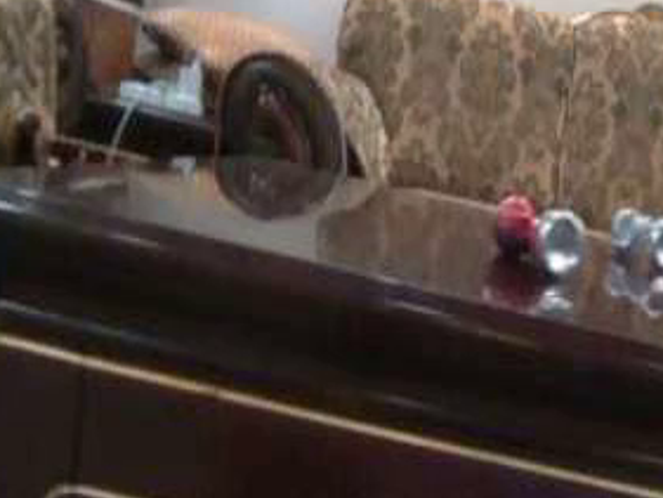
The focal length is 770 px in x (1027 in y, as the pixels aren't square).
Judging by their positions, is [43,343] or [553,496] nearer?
[553,496]

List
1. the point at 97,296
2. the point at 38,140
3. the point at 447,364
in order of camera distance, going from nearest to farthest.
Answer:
the point at 447,364
the point at 97,296
the point at 38,140

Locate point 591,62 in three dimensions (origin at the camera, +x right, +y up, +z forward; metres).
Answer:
(0.827, 0.453, 2.368)

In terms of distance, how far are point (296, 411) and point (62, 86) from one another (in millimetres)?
1120

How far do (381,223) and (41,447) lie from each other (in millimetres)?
401

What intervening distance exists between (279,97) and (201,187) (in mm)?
1015

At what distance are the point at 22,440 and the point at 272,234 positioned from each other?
263mm

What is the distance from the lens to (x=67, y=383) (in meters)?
0.760

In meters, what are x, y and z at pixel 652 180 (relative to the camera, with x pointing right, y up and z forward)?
(1.000, 0.166, 2.273)

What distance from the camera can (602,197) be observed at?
7.517 ft

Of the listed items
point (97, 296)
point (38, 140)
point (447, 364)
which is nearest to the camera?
point (447, 364)

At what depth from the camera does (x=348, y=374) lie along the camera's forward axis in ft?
2.284

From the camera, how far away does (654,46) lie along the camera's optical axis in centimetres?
233.2

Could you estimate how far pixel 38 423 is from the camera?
2.525ft

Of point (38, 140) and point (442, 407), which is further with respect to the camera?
point (38, 140)

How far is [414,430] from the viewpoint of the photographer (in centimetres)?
69.2

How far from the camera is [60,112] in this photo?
5.396 feet

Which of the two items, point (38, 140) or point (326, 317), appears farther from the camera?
point (38, 140)

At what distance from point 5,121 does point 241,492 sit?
894mm

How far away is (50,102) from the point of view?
1571 millimetres

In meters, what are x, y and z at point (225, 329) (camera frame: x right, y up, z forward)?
(-0.089, -0.053, 0.715)

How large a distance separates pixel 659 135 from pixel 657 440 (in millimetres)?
1860

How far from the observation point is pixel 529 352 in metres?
0.623
